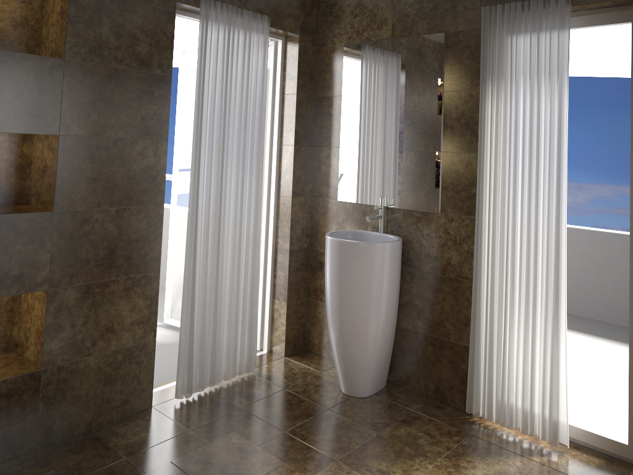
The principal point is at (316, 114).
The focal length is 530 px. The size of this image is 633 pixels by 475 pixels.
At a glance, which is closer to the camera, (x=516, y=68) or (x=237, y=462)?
(x=237, y=462)

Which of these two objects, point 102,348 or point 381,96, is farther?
point 381,96

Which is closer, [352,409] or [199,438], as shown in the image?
[199,438]

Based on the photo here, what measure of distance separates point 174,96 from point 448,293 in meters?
16.3

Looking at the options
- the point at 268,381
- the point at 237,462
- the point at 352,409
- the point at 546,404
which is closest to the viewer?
the point at 237,462

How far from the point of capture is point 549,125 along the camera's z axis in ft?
8.96

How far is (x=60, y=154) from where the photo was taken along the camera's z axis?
251 cm

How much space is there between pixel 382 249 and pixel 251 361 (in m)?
1.12

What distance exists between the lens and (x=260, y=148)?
3387 millimetres

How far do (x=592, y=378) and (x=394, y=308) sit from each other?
1.57 meters

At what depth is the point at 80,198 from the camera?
2576mm

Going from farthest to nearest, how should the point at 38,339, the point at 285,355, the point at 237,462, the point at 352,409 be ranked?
the point at 285,355
the point at 352,409
the point at 38,339
the point at 237,462

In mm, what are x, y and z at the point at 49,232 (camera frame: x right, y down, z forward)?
(-1235, 543, 2467)

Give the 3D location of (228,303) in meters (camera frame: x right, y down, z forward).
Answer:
(-0.53, 1.13, 3.20)

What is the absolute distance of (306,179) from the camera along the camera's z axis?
3.78m

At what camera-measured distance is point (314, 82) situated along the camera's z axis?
385cm

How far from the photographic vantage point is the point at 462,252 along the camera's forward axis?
3.03 meters

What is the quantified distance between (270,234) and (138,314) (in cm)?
114

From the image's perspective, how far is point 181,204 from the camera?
421 centimetres

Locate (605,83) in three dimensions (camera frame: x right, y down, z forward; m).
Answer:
(8.83, -0.96, 16.33)

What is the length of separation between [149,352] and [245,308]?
627 millimetres

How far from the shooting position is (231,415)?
2.80m

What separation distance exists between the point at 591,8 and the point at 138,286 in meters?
2.76
